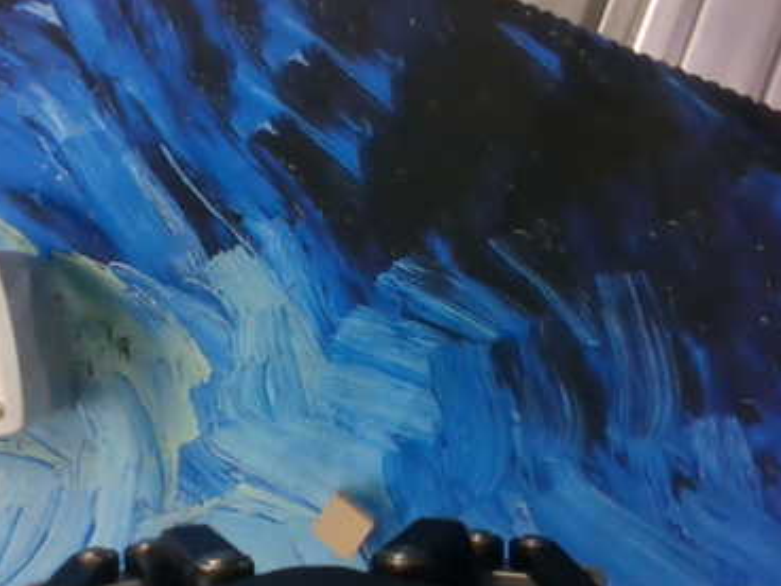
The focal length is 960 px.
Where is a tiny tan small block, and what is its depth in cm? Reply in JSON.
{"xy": [344, 525], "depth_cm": 39.2}
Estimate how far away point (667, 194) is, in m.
0.411
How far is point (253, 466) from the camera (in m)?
0.409
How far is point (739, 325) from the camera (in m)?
0.409
